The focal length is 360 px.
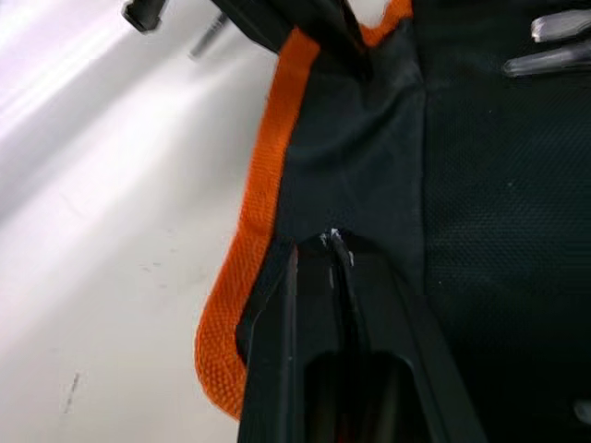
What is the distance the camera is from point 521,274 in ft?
0.27

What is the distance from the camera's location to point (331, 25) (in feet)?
0.40

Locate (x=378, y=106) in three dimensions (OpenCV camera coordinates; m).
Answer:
(0.026, -0.035, 0.116)

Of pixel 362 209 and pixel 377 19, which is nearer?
pixel 362 209

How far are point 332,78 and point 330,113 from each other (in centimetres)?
1.6

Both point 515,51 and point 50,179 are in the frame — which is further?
point 50,179

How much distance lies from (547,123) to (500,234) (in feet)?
0.11

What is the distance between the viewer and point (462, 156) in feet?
0.32

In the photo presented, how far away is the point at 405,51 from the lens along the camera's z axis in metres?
0.12

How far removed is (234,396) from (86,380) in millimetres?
69

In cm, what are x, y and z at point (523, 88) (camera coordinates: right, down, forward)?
(6.4, -3.6, 10.1)

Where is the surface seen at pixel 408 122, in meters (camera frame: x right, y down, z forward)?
(0.034, -0.028, 0.110)

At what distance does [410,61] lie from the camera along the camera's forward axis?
0.12 metres

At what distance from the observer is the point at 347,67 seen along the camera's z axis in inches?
5.04

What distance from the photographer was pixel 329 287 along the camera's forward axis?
0.07m

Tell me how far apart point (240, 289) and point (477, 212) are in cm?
6.5

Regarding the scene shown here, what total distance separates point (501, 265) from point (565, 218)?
1.8cm

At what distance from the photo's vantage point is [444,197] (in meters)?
0.09

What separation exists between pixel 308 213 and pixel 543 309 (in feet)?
0.20

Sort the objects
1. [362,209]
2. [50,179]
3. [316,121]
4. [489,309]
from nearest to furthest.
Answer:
[489,309] → [362,209] → [316,121] → [50,179]

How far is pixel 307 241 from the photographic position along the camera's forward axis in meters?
0.09

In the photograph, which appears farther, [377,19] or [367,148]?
[377,19]

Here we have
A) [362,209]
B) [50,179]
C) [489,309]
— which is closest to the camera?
[489,309]
